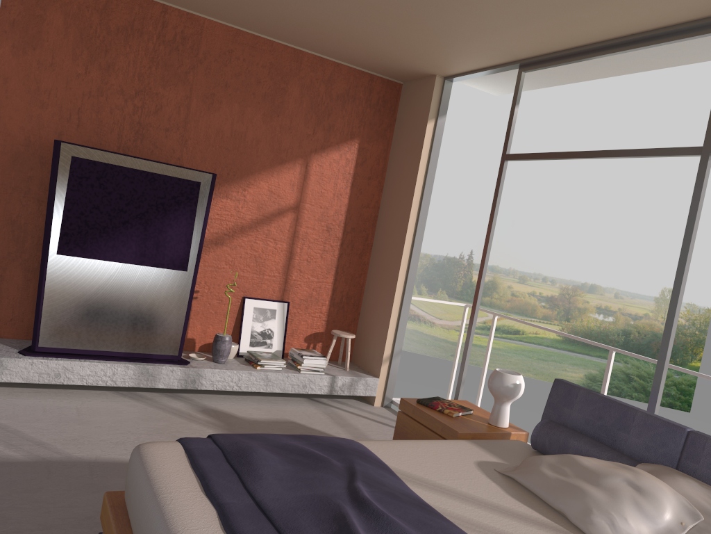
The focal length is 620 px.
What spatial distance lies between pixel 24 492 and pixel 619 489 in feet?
9.23

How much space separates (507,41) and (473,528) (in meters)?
3.48

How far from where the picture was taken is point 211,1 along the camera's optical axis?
483 cm

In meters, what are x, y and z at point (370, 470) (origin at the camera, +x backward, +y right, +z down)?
(-2.62, 0.06, 0.86)

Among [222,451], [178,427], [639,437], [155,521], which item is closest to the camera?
[155,521]

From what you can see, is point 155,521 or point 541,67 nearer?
point 155,521

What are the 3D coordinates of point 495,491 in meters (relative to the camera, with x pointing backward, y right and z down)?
(-2.72, 0.62, 0.99)

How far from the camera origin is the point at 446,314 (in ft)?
73.8

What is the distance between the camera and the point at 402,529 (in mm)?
2084

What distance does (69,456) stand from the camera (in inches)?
141

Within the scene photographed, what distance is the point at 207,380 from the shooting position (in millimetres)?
5050

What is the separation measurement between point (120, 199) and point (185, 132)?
3.01 feet

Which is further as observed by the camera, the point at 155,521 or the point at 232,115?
the point at 232,115

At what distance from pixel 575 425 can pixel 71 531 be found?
8.56 feet

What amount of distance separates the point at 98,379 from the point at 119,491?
7.28 feet

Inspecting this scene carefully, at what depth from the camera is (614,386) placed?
70.4ft

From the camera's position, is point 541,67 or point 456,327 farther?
point 456,327

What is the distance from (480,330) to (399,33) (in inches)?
727

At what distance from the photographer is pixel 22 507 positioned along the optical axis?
9.66 ft

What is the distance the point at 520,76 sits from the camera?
16.1 feet

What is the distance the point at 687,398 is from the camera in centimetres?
2102

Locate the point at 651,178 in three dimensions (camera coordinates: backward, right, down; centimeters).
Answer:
(-2111, 1015, -304)

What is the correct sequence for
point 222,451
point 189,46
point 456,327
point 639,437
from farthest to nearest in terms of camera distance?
point 456,327, point 189,46, point 639,437, point 222,451
